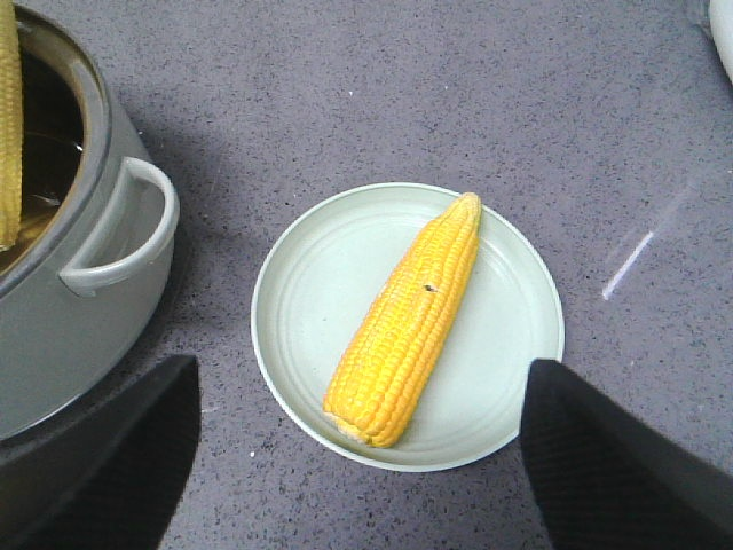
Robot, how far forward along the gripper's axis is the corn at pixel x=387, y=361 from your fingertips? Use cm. 17.3
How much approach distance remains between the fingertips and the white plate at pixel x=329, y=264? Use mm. 264
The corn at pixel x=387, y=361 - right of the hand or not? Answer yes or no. Yes
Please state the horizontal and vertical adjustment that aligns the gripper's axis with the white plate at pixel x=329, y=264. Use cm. left by 2.3 / down by 7.5
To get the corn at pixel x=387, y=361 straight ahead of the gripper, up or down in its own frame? down
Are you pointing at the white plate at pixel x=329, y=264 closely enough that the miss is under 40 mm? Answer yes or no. No
